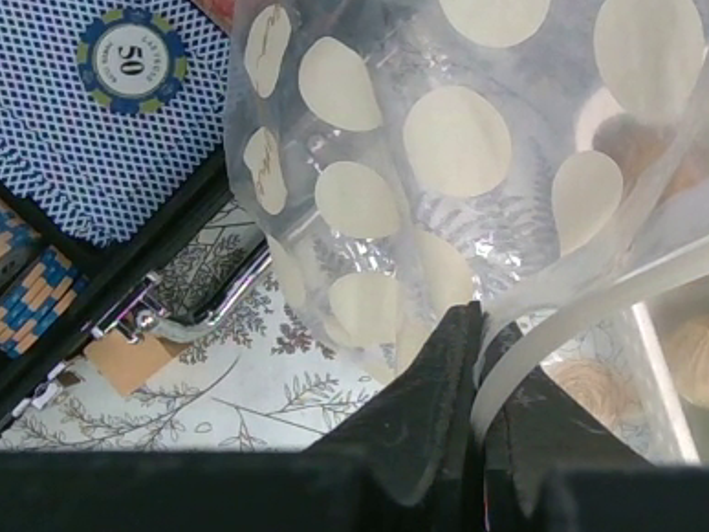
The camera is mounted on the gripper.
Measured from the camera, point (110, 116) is 12 inches away.
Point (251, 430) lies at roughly 14 inches from the camera.
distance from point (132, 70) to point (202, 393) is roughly 5 inches
